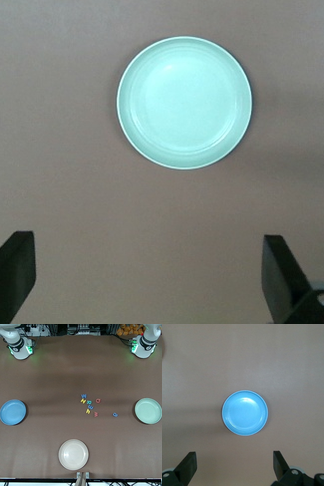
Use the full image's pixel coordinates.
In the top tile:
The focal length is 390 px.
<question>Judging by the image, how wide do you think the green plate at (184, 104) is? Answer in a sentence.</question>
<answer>The green plate at (184, 104) is roughly 200 mm across.</answer>
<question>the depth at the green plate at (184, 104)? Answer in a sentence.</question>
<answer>From the lens, the green plate at (184, 104) is about 595 mm away.</answer>
